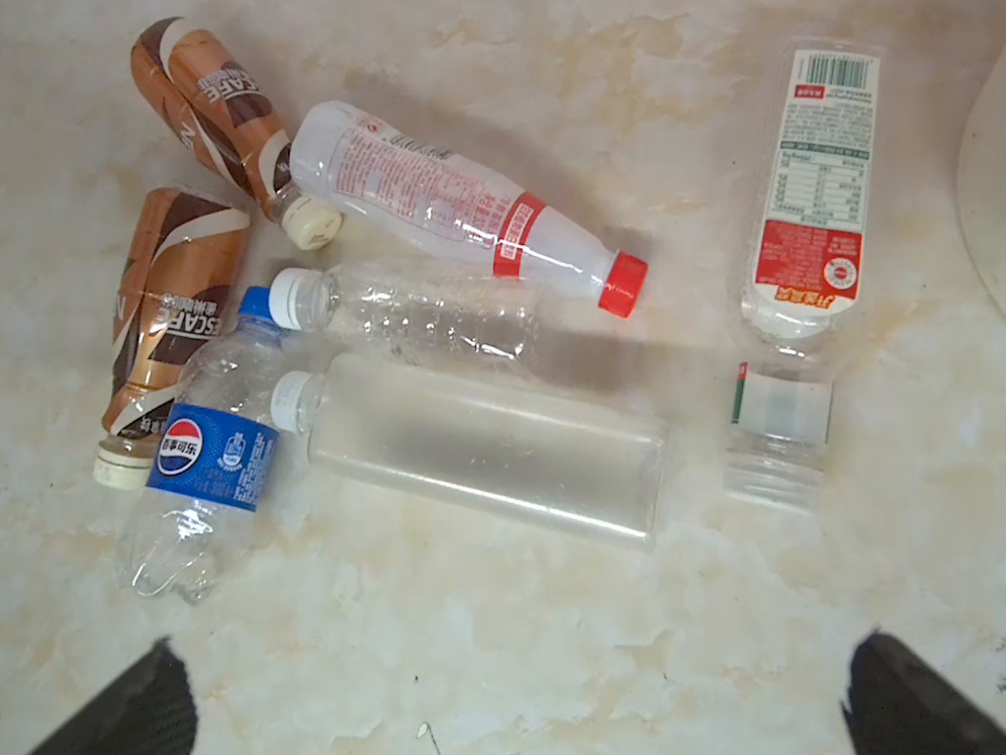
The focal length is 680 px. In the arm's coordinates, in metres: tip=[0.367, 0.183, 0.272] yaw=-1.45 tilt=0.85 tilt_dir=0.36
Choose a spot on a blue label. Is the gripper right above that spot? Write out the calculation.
Blue label: pixel (212, 459)
Where the gripper would land: (649, 590)
Error right in the picture ≈ -0.209 m
Error up in the picture ≈ 0.058 m
Picture right, in the arm's axes = (cos(yaw), sin(yaw)) = (cos(-1.45), sin(-1.45)) = (0.121, -0.993)
Picture up, in the arm's axes = (-sin(yaw), cos(yaw)) = (0.993, 0.121)
Move = error right × picture right + error up × picture up = -0.209 × (0.121, -0.993) + 0.058 × (0.993, 0.121) = (0.032, 0.215) m
New position = tip + move = (0.367, 0.183) + (0.032, 0.215) = (0.399, 0.398) m
Distance to move = √(0.032² + 0.215²) = 0.217 m
Lined up (within 0.02 m)? 0.217 ≥ 0.02, so no
